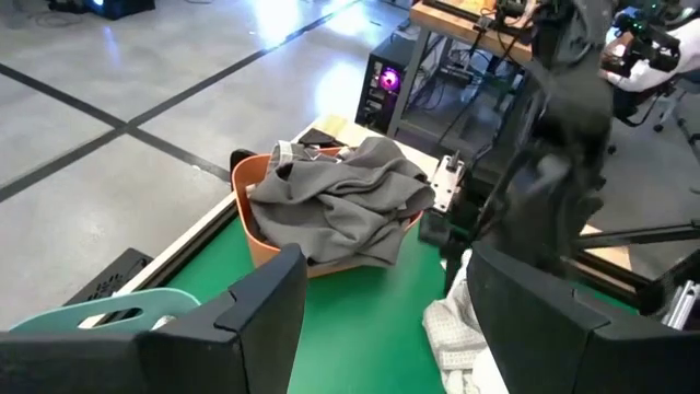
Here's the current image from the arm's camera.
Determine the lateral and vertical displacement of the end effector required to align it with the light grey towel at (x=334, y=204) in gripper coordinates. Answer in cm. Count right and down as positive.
[-3.9, 11.9]
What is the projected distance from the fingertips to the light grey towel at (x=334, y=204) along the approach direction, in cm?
37.0
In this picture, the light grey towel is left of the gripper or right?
left
